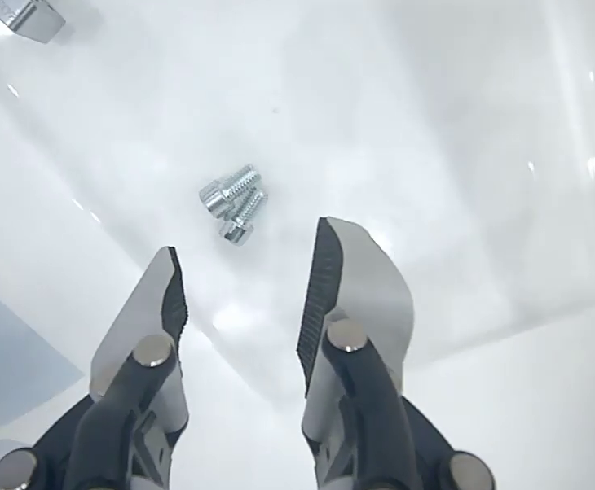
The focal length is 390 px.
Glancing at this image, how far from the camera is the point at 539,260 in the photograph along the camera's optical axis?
0.17m

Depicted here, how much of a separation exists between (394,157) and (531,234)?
0.07 meters

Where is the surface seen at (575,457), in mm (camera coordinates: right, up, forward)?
(168, -129, 246)

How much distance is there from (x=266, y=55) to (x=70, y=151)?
85mm

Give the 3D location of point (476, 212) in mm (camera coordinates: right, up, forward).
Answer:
(69, 11, 158)

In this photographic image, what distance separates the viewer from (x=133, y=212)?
0.16 m

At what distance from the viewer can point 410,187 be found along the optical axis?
0.500ft

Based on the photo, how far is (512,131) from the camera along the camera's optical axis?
139 millimetres

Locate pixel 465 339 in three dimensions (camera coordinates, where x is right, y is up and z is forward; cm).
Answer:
(7.9, -4.6, 19.5)

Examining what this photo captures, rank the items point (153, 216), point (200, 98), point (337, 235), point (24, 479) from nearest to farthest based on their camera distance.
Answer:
1. point (24, 479)
2. point (337, 235)
3. point (200, 98)
4. point (153, 216)

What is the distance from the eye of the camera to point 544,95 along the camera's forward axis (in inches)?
5.18

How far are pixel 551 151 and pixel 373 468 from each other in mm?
130

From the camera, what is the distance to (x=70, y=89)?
132 mm

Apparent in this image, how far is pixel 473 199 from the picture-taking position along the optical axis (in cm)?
15.5

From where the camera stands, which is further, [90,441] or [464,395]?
[464,395]

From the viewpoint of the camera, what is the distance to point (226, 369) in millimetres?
211

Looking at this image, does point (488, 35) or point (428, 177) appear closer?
point (488, 35)

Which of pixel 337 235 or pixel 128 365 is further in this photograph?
pixel 337 235

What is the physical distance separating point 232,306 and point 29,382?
145 millimetres

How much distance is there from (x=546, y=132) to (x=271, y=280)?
0.394 feet

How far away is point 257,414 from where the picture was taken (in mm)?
231

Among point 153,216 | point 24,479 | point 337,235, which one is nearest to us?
point 24,479
